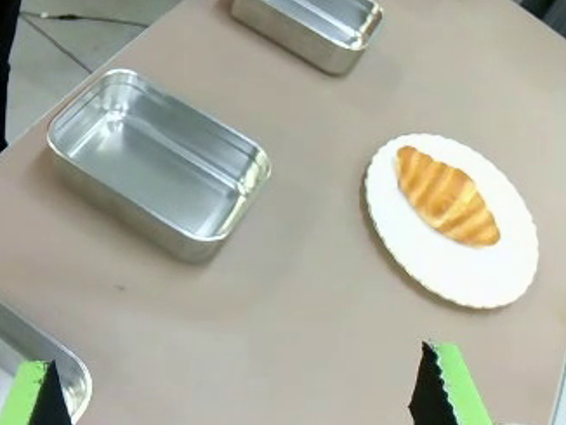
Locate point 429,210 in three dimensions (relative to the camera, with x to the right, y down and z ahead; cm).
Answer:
(15.6, -0.1, 65.7)

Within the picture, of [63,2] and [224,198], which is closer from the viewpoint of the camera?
[224,198]

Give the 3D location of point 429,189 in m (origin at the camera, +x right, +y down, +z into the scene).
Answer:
(0.158, -0.023, 0.663)

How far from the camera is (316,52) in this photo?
0.729m

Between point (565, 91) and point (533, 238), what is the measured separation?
0.384 m

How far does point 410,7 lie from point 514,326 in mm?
515

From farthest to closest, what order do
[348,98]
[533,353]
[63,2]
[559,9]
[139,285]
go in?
[559,9], [63,2], [348,98], [533,353], [139,285]

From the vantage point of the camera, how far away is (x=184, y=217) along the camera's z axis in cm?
56.6

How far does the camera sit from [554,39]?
3.444 ft

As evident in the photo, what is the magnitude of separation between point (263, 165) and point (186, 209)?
8.0cm

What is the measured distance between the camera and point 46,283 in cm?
48.6

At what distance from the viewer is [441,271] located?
2.066ft

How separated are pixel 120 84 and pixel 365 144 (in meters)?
0.286

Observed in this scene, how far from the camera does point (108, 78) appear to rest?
56.2 cm

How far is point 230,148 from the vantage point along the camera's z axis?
1.908 feet

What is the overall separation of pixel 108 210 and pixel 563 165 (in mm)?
635

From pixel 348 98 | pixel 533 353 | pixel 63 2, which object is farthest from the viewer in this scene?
pixel 63 2

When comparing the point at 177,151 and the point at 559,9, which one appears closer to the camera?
the point at 177,151

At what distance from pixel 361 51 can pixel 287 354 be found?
38.3cm

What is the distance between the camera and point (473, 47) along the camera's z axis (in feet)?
3.014

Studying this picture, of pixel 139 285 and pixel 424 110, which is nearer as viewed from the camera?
pixel 139 285

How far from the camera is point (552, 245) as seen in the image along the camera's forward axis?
0.735 m

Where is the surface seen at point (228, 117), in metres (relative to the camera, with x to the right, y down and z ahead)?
(-0.057, -0.101, 0.660)
